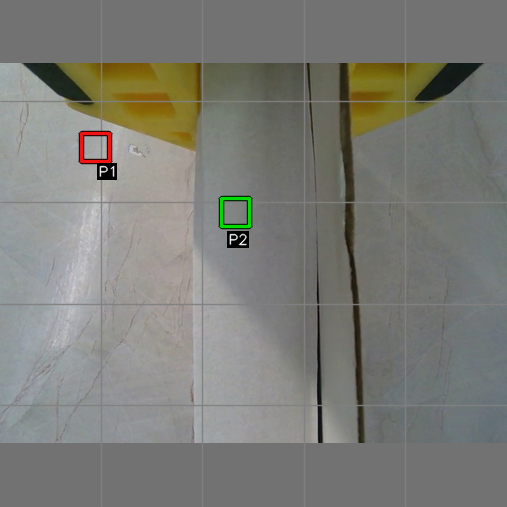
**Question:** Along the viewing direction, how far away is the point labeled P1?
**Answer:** about 7.6 inches

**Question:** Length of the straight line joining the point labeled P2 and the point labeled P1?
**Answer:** about 6.8 inches

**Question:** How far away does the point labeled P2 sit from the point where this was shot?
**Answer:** about 2.5 inches

